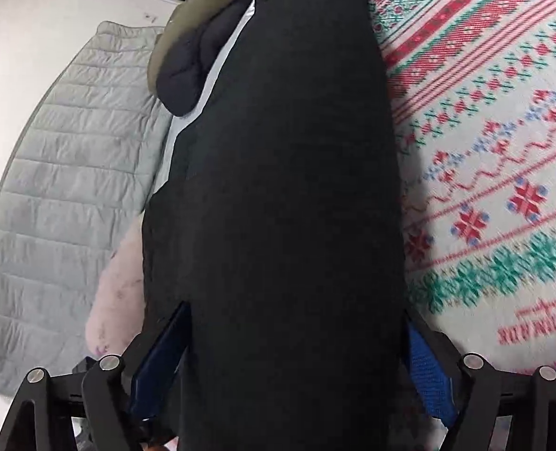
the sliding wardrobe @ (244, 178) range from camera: No sliding wardrobe visible
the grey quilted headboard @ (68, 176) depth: 786 mm
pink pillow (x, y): (115, 294)
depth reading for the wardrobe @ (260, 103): Not found
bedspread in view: Yes
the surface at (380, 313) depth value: 98 mm
